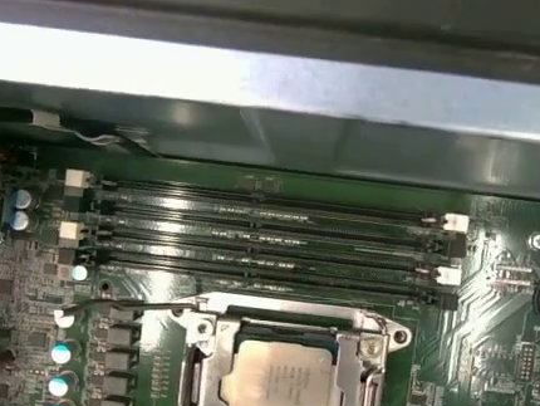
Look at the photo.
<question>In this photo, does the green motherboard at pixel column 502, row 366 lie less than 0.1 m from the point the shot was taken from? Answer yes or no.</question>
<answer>no</answer>
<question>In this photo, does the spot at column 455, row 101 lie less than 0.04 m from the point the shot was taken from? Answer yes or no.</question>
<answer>no</answer>
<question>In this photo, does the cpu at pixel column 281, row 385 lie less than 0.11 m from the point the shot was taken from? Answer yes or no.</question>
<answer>no</answer>
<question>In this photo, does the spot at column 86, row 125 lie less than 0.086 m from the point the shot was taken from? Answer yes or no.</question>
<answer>no</answer>
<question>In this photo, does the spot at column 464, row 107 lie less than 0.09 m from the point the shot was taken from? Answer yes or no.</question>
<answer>yes</answer>
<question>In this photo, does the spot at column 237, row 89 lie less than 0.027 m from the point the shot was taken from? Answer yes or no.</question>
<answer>no</answer>
